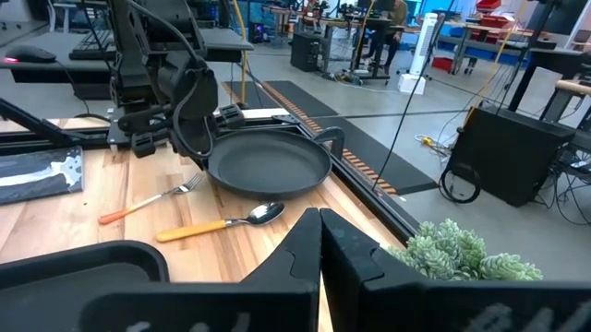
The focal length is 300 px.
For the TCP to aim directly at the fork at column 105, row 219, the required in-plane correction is 0.289 meters to the left and 0.170 meters down.
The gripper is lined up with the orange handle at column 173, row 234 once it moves 0.182 meters to the left and 0.182 meters down.
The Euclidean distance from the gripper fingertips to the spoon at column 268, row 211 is 0.373 meters.
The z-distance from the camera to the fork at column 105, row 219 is 0.439 meters.
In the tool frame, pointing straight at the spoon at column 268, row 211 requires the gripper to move down.
